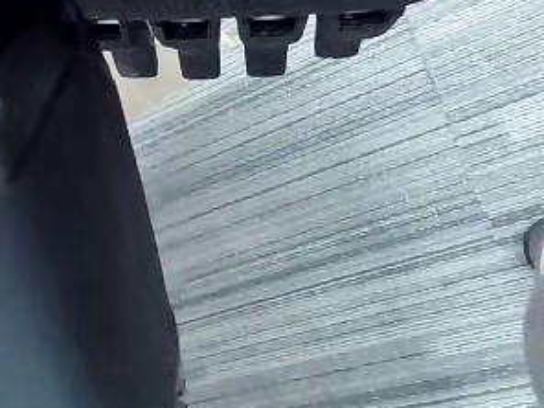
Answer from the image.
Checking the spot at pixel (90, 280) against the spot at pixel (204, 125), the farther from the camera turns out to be the spot at pixel (204, 125).
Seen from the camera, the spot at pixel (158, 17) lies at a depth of 2.7 inches.
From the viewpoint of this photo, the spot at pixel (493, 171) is 22.6 inches away.
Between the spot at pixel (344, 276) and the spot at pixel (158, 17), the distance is 22.5 inches.
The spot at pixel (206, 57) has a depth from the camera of 5.6 inches.
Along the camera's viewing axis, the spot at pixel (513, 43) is 22.2 inches out.
